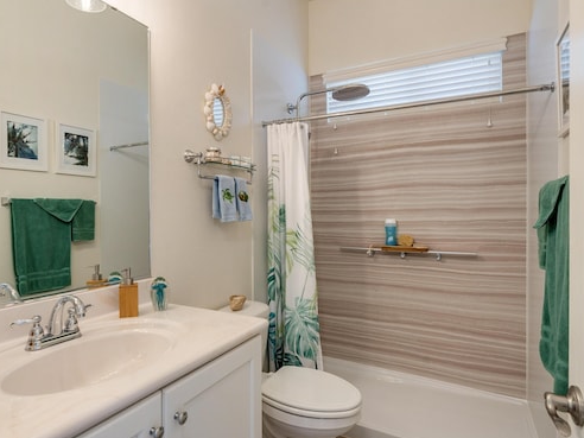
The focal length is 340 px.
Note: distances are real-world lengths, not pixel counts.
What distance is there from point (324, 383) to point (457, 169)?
1.69 meters

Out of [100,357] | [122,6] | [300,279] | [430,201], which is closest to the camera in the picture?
[100,357]

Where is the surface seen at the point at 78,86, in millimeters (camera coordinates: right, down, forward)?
(-774, -480, 1205)

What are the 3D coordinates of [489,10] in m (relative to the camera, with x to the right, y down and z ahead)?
(1.30, -1.38, 2.38)

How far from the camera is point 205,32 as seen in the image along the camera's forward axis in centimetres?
177

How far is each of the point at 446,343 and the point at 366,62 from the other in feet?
7.11

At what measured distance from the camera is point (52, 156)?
1121mm

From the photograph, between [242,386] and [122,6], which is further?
[122,6]

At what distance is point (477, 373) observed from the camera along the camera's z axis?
7.90 ft

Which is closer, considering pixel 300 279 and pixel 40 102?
pixel 40 102

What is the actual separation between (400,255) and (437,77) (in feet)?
4.30

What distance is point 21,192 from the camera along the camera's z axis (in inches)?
40.6

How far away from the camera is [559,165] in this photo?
1475 millimetres

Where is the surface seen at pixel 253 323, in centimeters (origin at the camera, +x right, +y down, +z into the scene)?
(-14, 37, 121)

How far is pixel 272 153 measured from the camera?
2.17 meters

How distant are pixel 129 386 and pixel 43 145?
851mm

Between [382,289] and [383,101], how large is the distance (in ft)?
4.72

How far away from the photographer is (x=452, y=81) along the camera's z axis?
2.53m

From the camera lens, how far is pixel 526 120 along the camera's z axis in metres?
2.29

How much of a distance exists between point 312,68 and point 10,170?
8.01 ft

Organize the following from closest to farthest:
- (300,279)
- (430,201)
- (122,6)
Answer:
(122,6) < (300,279) < (430,201)

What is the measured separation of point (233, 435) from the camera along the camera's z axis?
108cm

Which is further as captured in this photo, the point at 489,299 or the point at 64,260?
the point at 489,299
